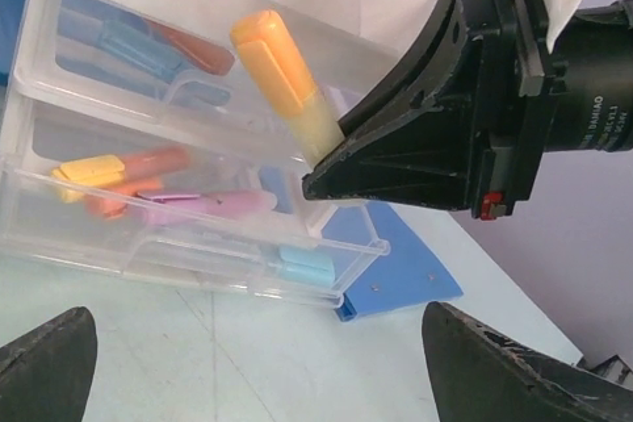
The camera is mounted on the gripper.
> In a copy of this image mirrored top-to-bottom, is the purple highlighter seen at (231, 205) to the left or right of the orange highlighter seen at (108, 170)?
right
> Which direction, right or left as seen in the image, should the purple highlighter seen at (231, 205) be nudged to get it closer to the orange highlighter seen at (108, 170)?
left
